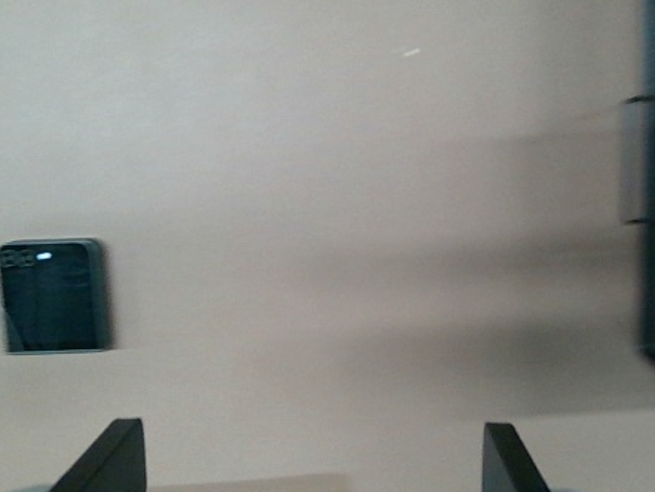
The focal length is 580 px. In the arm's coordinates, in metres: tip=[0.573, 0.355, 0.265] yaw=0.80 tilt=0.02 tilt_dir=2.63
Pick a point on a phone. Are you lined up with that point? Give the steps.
Phone: pixel (51, 278)
Where the gripper would land: (340, 272)
Error right in the picture ≈ -0.213 m
Error up in the picture ≈ 0.000 m
Picture right, in the arm's axes = (cos(yaw), sin(yaw)) = (cos(0.80), sin(0.80)) = (0.697, 0.717)
Picture up, in the arm's axes = (-sin(yaw), cos(yaw)) = (-0.717, 0.697)
Move = error right × picture right + error up × picture up = -0.213 × (0.697, 0.717) + 0.000 × (-0.717, 0.697) = (-0.148, -0.153) m
Target = tip + move = (0.573, 0.355) + (-0.148, -0.153) = (0.425, 0.202) m
Length of the move = √((-0.148)² + (-0.153)²) = 0.213 m
Lined up (within 0.02 m)? 0.213 ≥ 0.02, so no
